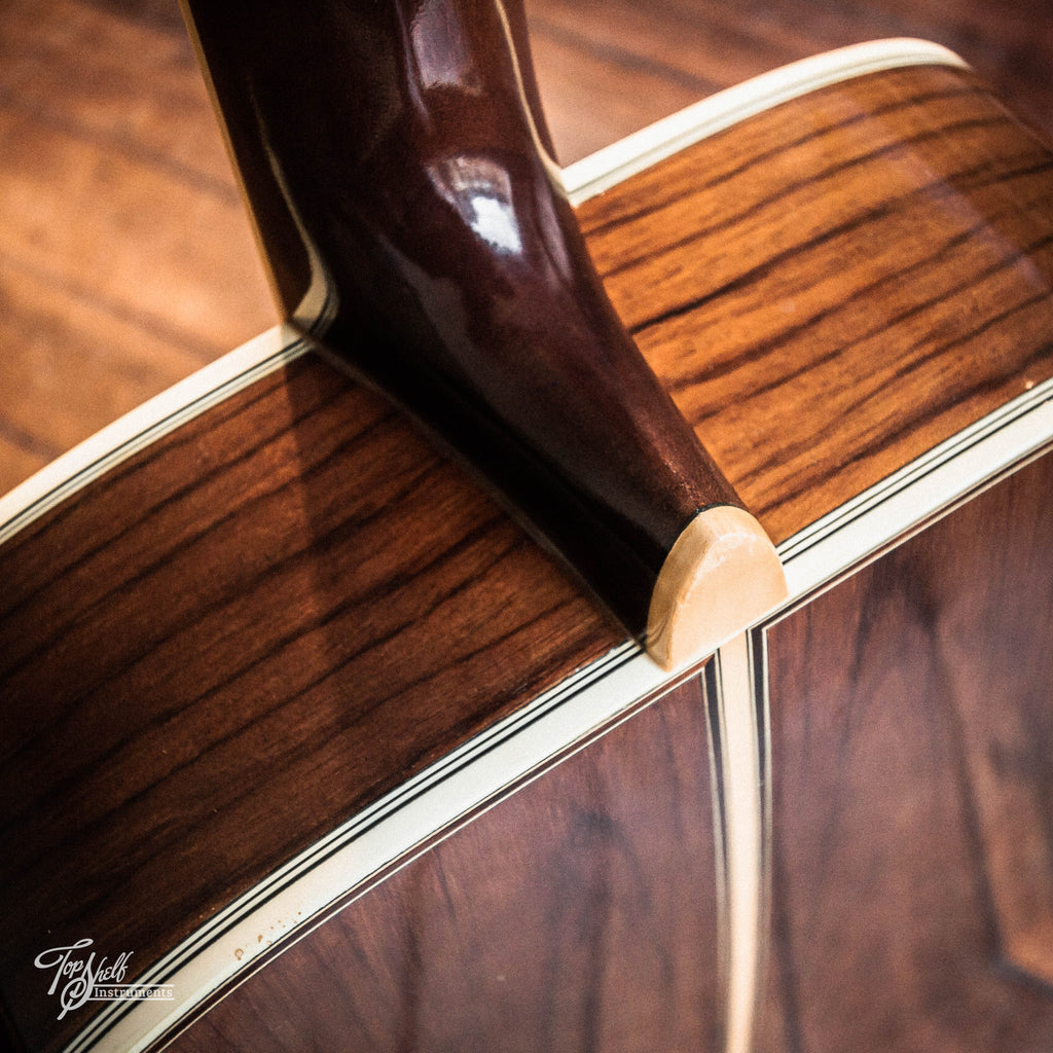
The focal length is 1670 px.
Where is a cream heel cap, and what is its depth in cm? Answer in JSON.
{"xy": [712, 584], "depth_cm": 30.6}
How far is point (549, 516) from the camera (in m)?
0.33
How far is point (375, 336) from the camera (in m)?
0.34
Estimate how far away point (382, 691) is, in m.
0.32
